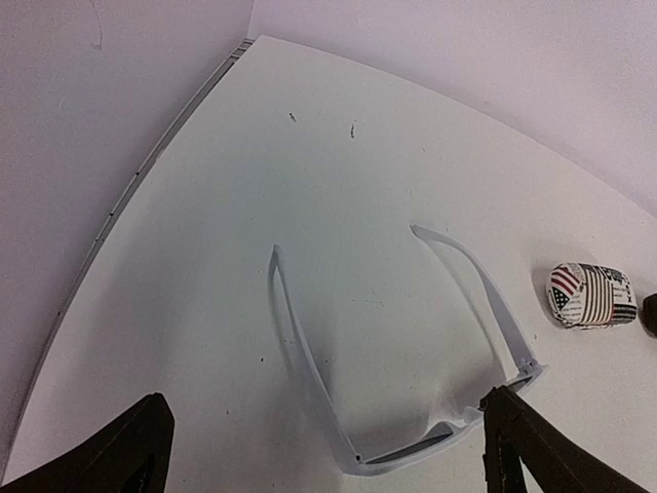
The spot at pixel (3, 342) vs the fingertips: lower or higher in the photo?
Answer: higher
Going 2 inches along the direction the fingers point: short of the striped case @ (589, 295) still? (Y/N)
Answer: Y
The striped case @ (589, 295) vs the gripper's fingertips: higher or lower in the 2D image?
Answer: higher
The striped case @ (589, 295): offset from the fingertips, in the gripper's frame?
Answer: right by 25.0 centimeters / down by 6.6 centimeters / forward by 14.7 centimeters
